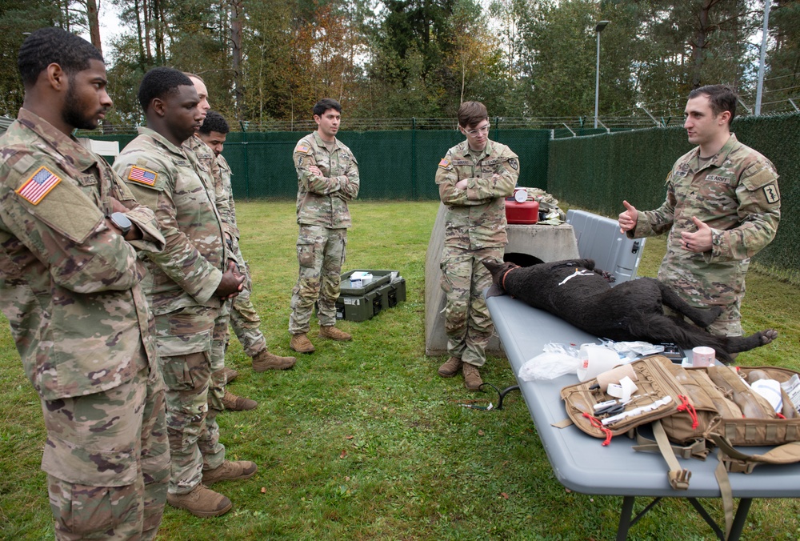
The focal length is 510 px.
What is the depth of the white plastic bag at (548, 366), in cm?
237.3
